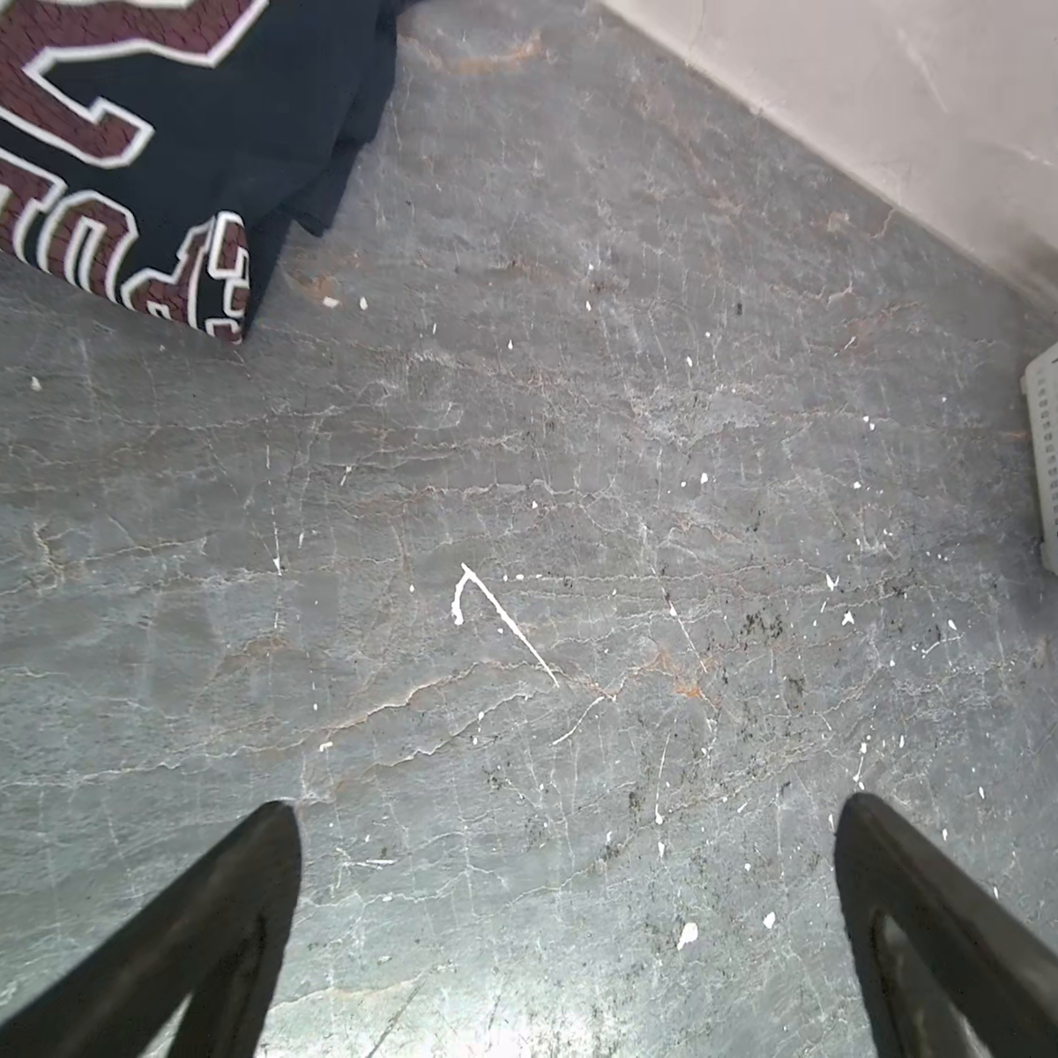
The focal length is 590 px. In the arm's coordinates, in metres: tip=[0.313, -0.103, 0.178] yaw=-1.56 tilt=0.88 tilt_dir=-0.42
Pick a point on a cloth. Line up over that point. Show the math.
Cloth: at (128, 137)
Spot straight below the gripper: (373, 771)
Offset right in the image ≈ -0.114 m
Offset up in the image ≈ 0.211 m
Image right, in the arm's axes = (cos(yaw), sin(yaw)) = (cos(-1.56), sin(-1.56)) = (0.011, -1.000)
Image up, in the arm's axes = (-sin(yaw), cos(yaw)) = (1.000, 0.011)
Move = offset right · image right + offset up · image up = -0.114 · (0.011, -1.000) + 0.211 · (1.000, 0.011) = (0.210, 0.116) m
Goal = tip + move = (0.313, -0.103) + (0.210, 0.116) = (0.523, 0.013) m
Distance to move = √(0.210² + 0.116²) = 0.240 m
Already lined up (within 0.02 m)? 0.240 ≥ 0.02, so no
